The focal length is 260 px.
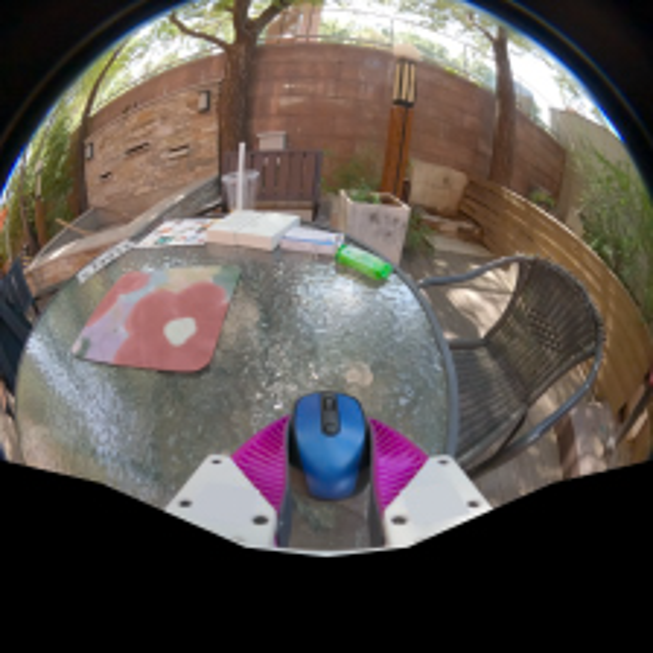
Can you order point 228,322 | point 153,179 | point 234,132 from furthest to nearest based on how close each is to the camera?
1. point 153,179
2. point 234,132
3. point 228,322

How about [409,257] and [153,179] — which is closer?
[409,257]

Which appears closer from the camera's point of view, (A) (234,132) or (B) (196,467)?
(B) (196,467)

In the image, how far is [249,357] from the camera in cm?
25.4

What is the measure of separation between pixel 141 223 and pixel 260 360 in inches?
71.28

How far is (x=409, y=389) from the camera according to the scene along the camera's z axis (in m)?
0.239

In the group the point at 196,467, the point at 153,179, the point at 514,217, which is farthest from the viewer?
the point at 153,179

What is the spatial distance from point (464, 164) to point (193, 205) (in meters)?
3.509

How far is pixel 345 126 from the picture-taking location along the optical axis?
7.929ft

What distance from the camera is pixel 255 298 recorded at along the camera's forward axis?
12.74 inches

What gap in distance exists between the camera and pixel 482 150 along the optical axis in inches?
97.34

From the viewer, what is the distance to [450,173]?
8.593 feet

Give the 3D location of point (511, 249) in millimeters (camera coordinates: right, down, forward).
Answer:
(2003, -829, 2126)

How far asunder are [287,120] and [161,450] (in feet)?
11.074

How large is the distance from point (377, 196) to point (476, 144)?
8.328 ft

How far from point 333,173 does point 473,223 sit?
1927mm

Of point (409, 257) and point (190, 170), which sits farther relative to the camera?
point (190, 170)

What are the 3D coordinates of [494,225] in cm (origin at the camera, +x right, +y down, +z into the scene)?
(197.9, -118.1, 236.1)

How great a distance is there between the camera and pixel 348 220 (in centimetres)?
153.7

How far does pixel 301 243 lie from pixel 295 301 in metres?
0.147

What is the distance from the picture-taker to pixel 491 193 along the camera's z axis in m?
2.264

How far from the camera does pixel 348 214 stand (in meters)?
1.518

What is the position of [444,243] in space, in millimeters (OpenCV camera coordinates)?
(1271, -889, 2449)
